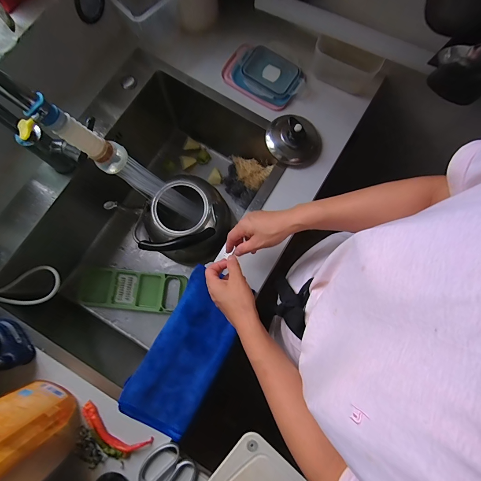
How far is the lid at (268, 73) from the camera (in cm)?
63.8
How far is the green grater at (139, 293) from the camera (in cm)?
74.6
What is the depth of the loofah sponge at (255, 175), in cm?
76.0
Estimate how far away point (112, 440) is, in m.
0.492
